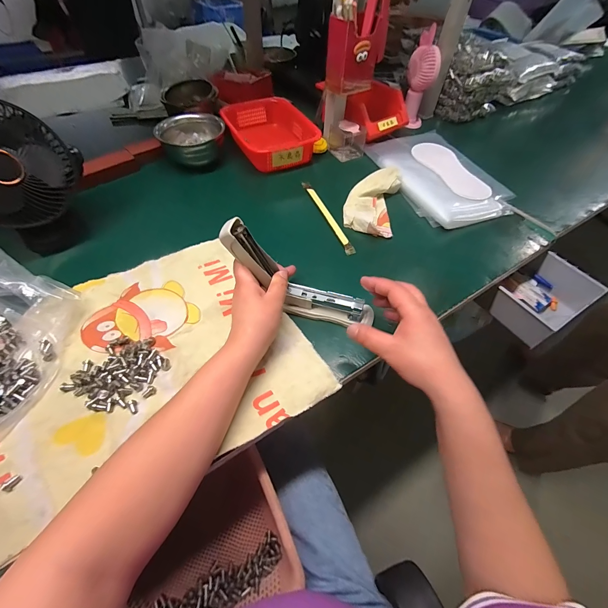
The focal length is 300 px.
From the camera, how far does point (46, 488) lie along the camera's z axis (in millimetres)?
282

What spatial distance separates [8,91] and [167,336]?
0.91 m

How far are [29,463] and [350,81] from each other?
0.69m

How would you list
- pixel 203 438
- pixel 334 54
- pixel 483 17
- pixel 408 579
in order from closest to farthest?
pixel 203 438 < pixel 408 579 < pixel 334 54 < pixel 483 17

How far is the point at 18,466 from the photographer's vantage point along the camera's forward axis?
29.2cm

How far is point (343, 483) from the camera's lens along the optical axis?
0.89 meters

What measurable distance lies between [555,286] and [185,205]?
0.74 m

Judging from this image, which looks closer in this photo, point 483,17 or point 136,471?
point 136,471

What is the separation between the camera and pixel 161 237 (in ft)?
2.14

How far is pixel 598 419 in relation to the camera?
0.66 metres

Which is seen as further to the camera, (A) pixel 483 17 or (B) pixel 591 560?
(A) pixel 483 17

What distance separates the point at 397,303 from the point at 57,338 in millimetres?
400

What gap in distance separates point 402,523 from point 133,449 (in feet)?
2.70

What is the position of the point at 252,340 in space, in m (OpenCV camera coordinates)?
(-0.054, 0.039, 0.315)

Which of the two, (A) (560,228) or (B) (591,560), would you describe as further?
(B) (591,560)

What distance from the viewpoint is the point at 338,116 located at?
62.7cm

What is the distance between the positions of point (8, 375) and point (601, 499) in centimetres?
168.3

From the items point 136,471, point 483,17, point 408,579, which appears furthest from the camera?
point 483,17

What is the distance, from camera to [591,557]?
0.87 meters

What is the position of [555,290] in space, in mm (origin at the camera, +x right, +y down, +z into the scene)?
(446, -23, 534)

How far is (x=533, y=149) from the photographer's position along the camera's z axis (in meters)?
0.80

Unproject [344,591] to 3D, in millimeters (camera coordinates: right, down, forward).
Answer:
(49, 345, 361)

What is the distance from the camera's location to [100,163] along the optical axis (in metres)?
0.56
